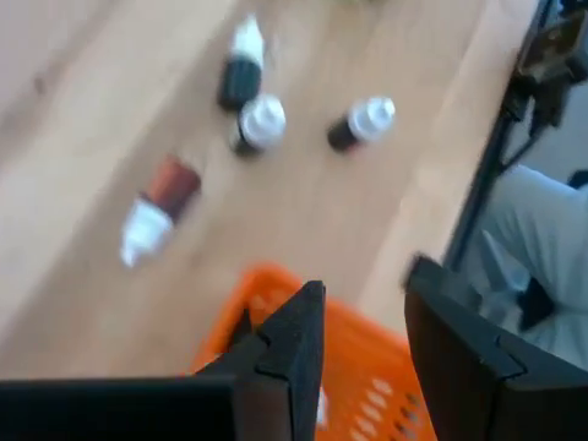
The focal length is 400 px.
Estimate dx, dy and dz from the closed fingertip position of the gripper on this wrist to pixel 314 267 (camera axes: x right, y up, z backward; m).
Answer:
(-0.007, -0.006, -0.109)

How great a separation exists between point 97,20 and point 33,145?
0.065 metres

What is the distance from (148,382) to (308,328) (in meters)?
0.042

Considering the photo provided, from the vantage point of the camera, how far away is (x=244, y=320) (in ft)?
0.495

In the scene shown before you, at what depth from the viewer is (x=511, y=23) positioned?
0.968ft

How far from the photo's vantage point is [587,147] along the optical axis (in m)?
1.809

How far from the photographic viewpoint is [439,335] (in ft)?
0.258

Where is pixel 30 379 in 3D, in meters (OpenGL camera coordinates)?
(-0.107, -0.065, -0.168)

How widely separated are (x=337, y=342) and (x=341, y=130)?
0.372ft

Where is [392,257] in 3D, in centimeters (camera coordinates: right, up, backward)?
(6.0, -2.3, -23.6)

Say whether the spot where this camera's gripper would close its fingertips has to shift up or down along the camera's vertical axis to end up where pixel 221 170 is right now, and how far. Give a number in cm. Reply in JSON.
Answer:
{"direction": "up", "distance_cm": 4.5}

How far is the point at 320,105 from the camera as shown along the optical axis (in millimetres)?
228

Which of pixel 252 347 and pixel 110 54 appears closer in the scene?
pixel 252 347

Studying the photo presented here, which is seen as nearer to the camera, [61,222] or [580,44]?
[61,222]

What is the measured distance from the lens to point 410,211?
24.4cm

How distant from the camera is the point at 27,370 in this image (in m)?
0.168

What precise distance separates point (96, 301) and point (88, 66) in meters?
0.106

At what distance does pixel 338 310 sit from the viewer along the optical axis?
15.7 cm

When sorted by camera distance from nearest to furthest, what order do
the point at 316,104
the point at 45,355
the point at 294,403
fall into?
1. the point at 294,403
2. the point at 45,355
3. the point at 316,104

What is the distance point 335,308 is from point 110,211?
10.9 cm

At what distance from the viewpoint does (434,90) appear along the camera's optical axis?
26.0cm

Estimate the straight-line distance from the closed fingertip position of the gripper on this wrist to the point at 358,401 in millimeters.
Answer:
92

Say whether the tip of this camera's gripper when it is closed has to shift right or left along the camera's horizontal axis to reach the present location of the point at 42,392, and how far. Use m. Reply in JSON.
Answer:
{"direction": "left", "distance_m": 0.042}

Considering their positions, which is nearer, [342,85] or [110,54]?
[110,54]

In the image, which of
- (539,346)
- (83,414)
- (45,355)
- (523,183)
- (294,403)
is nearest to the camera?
(83,414)

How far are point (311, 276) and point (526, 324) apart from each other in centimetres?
73.7

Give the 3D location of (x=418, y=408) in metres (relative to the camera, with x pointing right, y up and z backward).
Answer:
(0.056, -0.085, -0.173)
